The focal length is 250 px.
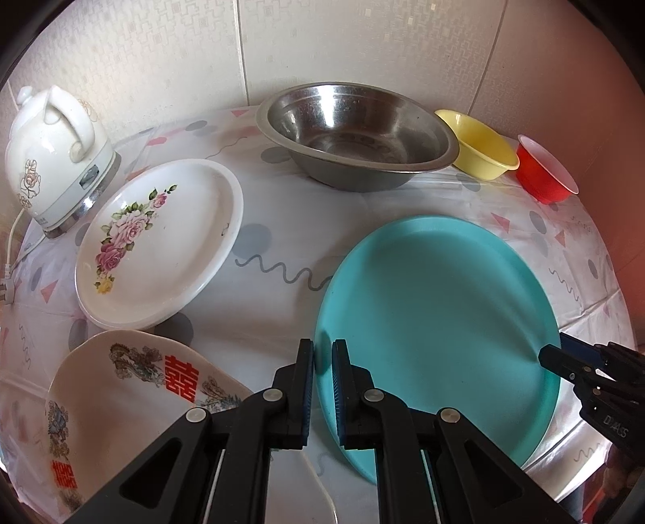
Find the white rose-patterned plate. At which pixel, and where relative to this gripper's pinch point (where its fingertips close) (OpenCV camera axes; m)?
(161, 242), offset (-0.128, -0.067, 0.036)

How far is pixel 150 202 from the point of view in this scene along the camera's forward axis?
0.601 feet

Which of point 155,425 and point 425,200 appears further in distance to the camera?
point 425,200

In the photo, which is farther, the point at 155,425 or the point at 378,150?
the point at 378,150

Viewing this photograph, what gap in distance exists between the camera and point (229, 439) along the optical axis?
0.06m

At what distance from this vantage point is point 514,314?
0.15 metres

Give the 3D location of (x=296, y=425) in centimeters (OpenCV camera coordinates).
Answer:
(-0.8, 4.5, 6.7)

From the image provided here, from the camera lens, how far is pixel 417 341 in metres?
0.14

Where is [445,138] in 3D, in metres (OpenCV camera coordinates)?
(0.111, -0.128, 0.174)

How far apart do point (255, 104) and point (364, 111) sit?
0.551ft

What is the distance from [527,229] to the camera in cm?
19.6

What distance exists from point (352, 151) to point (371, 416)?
233 millimetres

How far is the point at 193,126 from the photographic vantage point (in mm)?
248

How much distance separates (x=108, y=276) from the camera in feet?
0.49

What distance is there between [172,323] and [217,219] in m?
0.09

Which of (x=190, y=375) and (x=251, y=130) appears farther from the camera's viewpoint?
(x=251, y=130)

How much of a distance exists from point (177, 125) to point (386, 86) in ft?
1.02

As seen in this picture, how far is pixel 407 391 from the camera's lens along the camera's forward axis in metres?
0.13

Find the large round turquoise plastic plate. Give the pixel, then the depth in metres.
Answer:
(439, 323), 0.145 metres
